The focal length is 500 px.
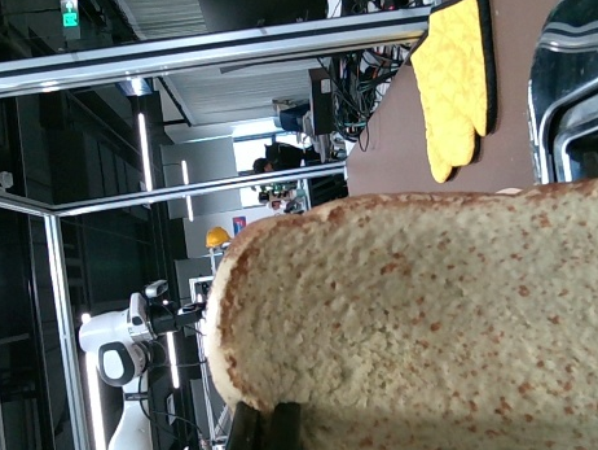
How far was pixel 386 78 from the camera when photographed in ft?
3.658

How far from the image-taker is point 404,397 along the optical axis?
157 mm

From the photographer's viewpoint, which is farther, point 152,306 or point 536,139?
point 152,306

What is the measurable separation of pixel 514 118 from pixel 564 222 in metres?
0.482

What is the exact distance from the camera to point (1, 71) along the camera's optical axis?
73.1 centimetres

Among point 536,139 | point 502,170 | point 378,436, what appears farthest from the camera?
point 502,170

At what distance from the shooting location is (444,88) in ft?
2.431

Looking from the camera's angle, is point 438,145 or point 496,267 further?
point 438,145

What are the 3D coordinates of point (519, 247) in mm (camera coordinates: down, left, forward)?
(7, -69, 156)

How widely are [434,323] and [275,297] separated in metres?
0.051

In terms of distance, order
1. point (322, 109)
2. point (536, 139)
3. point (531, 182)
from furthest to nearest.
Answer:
point (322, 109)
point (531, 182)
point (536, 139)

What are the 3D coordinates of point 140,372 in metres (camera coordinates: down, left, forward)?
(0.349, 0.374, 1.167)

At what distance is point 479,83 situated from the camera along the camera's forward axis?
0.635m

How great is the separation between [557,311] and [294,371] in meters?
0.085

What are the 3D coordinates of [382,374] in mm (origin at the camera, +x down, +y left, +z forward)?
(47, -26, 157)

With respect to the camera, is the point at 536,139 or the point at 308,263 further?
the point at 536,139

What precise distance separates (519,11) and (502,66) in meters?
0.068

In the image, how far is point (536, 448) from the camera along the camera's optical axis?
0.510ft

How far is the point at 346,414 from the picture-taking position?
154mm

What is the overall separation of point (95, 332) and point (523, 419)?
116.1 cm

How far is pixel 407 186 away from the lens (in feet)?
3.585

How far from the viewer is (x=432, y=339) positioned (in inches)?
6.24

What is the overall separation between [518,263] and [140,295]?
43.72 inches
